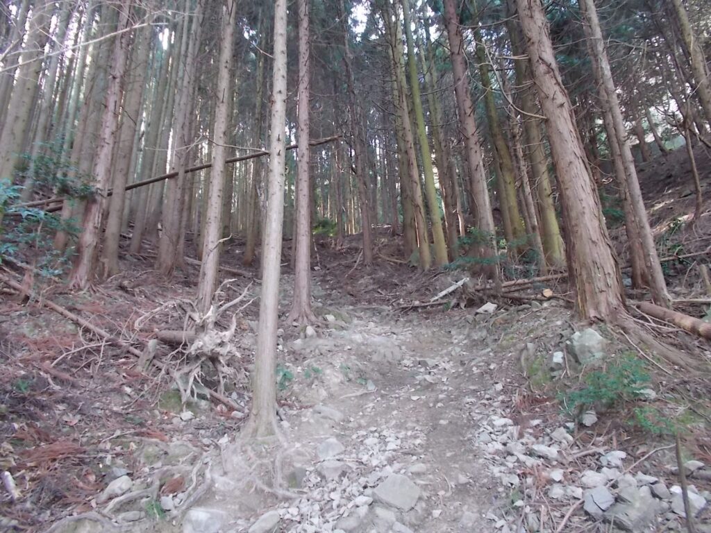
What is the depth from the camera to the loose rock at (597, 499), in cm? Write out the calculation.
Opposite edges: (598, 486), (598, 518)
True size across the line of sight ≈ 14.9 cm
Size in pixels = 518 - 486 = 32 px
Focal length ≈ 530 px
Distance from the camera = focal length * true size / size in pixels = 530 * 14.9 / 32 = 246.8 cm
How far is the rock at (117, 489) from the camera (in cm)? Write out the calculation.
Opposite edges: (97, 500), (132, 479)
True size across the line of sight ≈ 20.6 cm
Size in pixels = sqrt((132 - 97)^2 + (500 - 479)^2) = 41 px
Distance from the camera = focal length * true size / size in pixels = 530 * 20.6 / 41 = 266.3 cm
